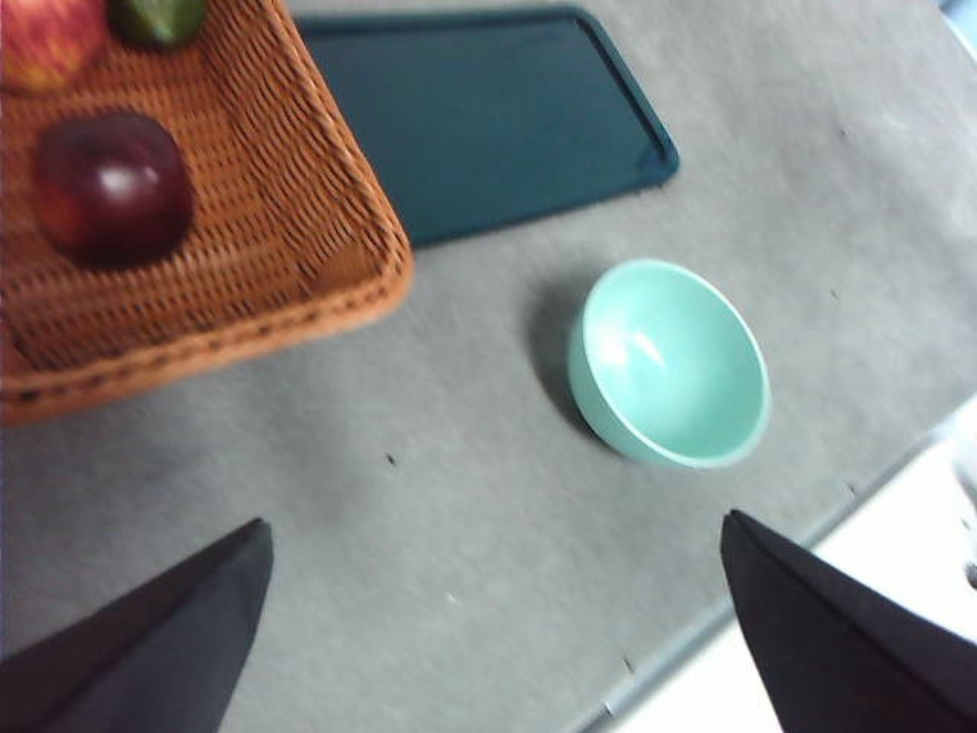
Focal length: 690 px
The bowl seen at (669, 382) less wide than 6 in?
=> yes
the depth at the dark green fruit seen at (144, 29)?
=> about 13.2 in
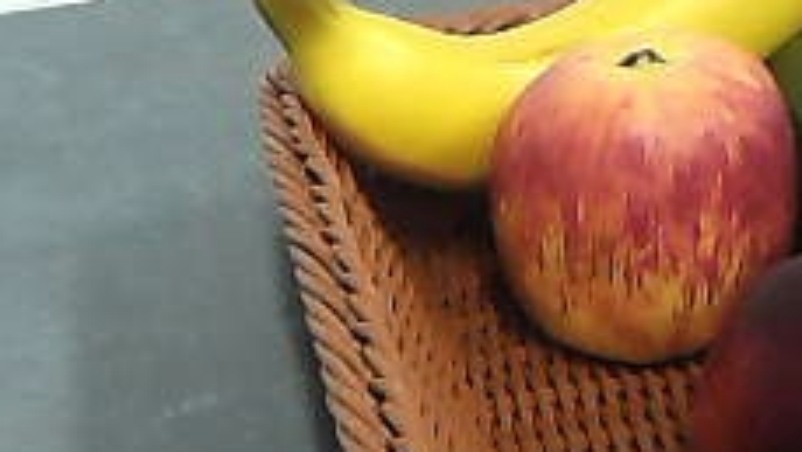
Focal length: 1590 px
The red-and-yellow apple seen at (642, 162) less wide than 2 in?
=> no
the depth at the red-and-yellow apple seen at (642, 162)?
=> about 13.4 in
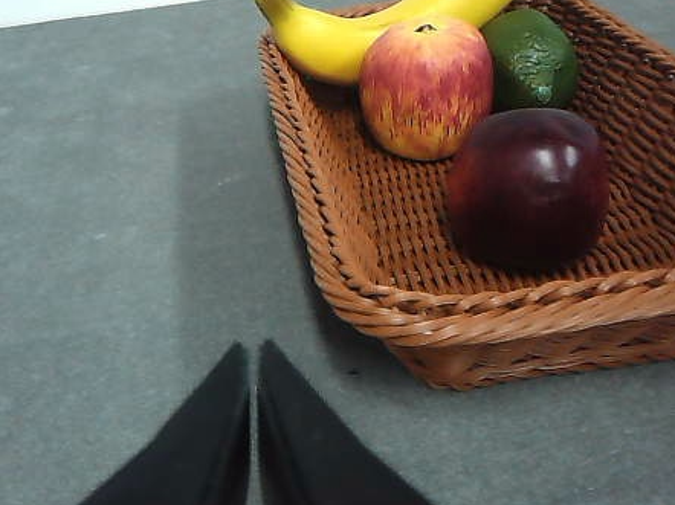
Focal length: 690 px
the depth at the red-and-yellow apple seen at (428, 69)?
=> about 13.4 in
